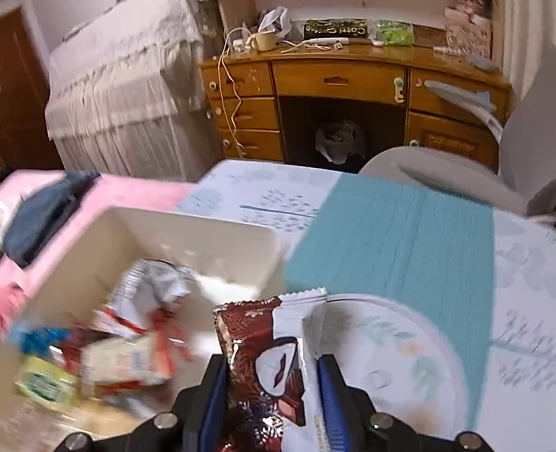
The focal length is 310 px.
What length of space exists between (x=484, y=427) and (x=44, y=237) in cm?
102.7

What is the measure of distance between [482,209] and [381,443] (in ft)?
1.290

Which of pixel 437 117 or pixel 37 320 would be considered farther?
pixel 437 117

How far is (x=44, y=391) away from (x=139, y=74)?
1.424m

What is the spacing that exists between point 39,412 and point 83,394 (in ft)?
0.231

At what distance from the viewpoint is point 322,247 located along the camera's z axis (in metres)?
0.341

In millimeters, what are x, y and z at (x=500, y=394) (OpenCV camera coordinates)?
(196, 133, 181)

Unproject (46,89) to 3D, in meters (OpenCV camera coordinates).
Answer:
(-2.367, -1.587, 2.285)

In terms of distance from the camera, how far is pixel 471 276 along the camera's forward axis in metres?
0.279

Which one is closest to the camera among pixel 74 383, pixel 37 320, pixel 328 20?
pixel 74 383

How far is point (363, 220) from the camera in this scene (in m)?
0.365

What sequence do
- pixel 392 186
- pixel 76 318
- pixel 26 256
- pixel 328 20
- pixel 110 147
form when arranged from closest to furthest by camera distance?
pixel 76 318
pixel 392 186
pixel 26 256
pixel 328 20
pixel 110 147

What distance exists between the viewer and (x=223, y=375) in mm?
99

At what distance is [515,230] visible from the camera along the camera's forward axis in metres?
0.315

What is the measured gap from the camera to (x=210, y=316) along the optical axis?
0.930 feet

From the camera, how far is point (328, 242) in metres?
0.345

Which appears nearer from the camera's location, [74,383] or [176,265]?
[74,383]

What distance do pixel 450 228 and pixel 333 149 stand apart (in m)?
1.174

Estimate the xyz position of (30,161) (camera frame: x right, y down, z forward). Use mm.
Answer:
(-2563, -831, 2385)

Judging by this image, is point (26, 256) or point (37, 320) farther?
point (26, 256)

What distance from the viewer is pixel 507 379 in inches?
7.46

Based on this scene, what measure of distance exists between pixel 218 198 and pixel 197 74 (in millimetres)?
1107

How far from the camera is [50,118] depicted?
173.0 cm
